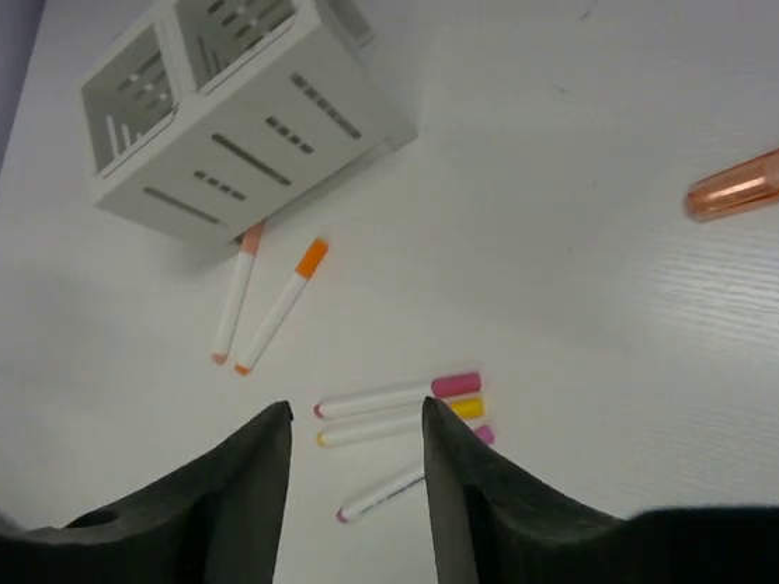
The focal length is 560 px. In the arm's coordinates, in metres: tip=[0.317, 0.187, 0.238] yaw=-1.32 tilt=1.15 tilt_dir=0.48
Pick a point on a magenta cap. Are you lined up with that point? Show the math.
Magenta cap: pixel (459, 385)
Spot straight below the gripper: (524, 440)
Error right in the picture ≈ -0.037 m
Error up in the picture ≈ 0.034 m
Picture right, in the arm's axes = (cos(yaw), sin(yaw)) = (cos(-1.32), sin(-1.32)) = (0.248, -0.969)
Picture up, in the arm's axes = (-sin(yaw), cos(yaw)) = (0.969, 0.248)
Move = error right × picture right + error up × picture up = -0.037 × (0.248, -0.969) + 0.034 × (0.969, 0.248) = (0.024, 0.044) m
Goal = tip + move = (0.317, 0.187) + (0.024, 0.044) = (0.341, 0.231) m
Distance to move = √(0.024² + 0.044²) = 0.050 m
Lined up (within 0.02 m)? 0.050 ≥ 0.02, so no
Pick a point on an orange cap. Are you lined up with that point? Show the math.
Orange cap: pixel (319, 249)
Spot straight below the gripper: (524, 440)
Error right in the picture ≈ -0.141 m
Error up in the picture ≈ 0.144 m
Picture right, in the arm's axes = (cos(yaw), sin(yaw)) = (cos(-1.32), sin(-1.32)) = (0.248, -0.969)
Picture up, in the arm's axes = (-sin(yaw), cos(yaw)) = (0.969, 0.248)
Move = error right × picture right + error up × picture up = -0.141 × (0.248, -0.969) + 0.144 × (0.969, 0.248) = (0.105, 0.172) m
Goal = tip + move = (0.317, 0.187) + (0.105, 0.172) = (0.422, 0.359) m
Distance to move = √(0.105² + 0.172²) = 0.202 m
Lined up (within 0.02 m)? 0.202 ≥ 0.02, so no
